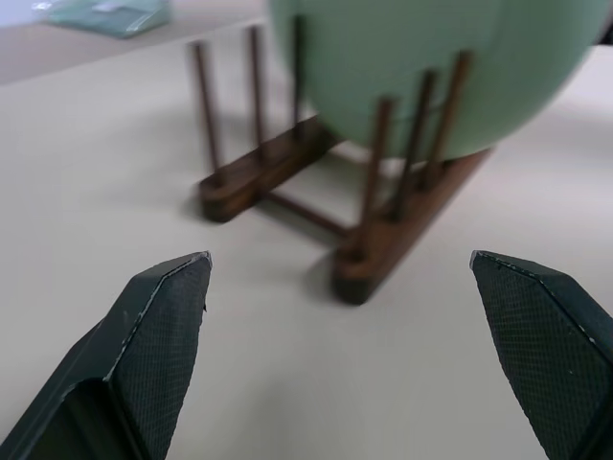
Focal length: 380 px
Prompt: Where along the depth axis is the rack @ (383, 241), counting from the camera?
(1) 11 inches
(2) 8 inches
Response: 2

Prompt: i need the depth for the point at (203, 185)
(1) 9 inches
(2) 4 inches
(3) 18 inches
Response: 1

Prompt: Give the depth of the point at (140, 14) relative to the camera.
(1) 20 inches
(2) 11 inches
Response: 1

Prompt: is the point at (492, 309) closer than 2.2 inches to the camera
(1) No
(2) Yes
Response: 1

